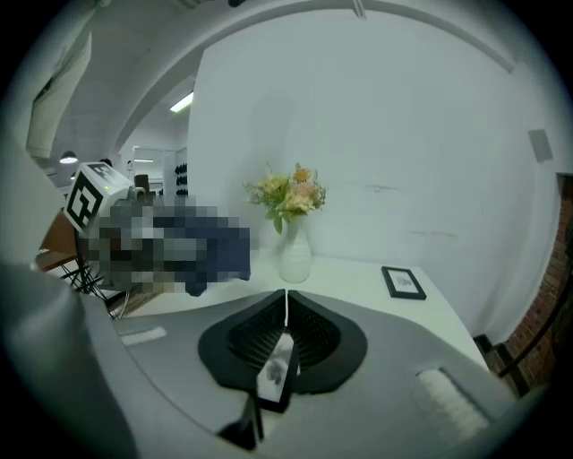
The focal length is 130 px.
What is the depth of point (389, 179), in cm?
39.9
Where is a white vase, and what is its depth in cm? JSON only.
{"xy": [295, 262], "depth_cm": 35.8}
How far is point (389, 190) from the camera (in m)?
0.408
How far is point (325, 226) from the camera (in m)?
0.509
